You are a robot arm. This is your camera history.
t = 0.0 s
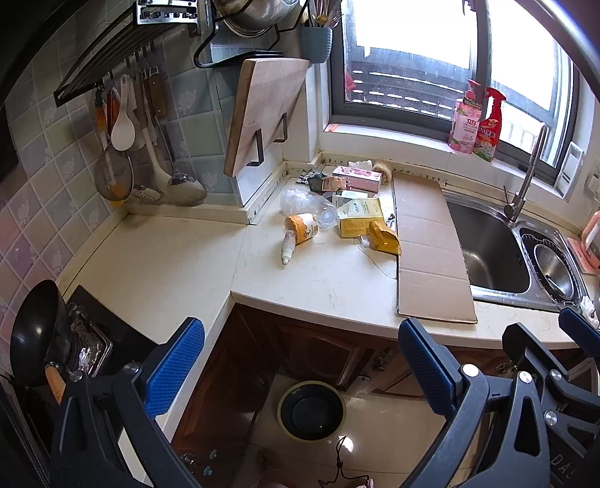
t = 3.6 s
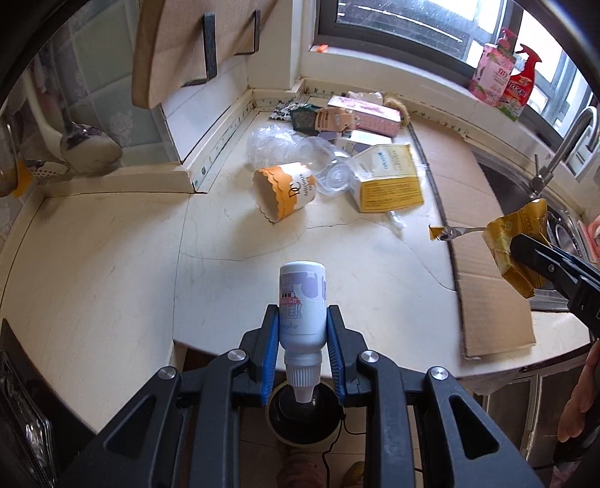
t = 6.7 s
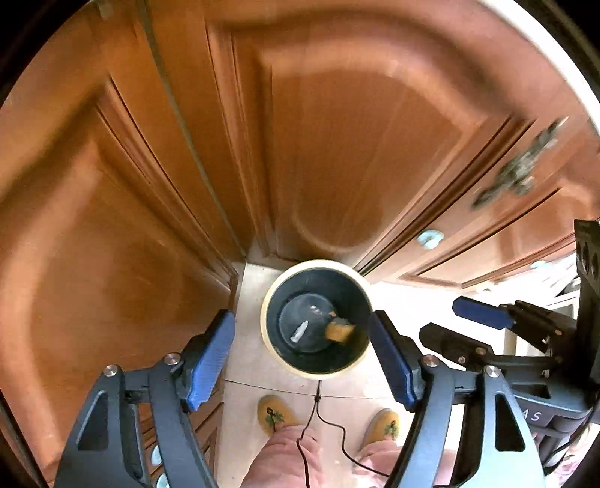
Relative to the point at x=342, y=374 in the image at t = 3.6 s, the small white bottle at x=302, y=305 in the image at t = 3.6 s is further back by three centimetres.
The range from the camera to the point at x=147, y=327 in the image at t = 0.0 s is thirty-five centimetres.
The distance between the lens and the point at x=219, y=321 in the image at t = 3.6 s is nineteen centimetres.
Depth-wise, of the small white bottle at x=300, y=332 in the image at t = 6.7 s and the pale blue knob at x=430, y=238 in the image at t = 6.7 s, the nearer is the pale blue knob.
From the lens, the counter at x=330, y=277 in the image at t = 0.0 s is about forty centimetres away.
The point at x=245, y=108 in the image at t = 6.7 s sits seventeen centimetres from the camera.
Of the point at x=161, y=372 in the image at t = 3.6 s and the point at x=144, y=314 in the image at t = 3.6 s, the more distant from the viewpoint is the point at x=144, y=314 in the image at t = 3.6 s.
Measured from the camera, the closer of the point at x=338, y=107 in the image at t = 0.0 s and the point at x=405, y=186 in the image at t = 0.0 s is the point at x=405, y=186 in the image at t = 0.0 s.
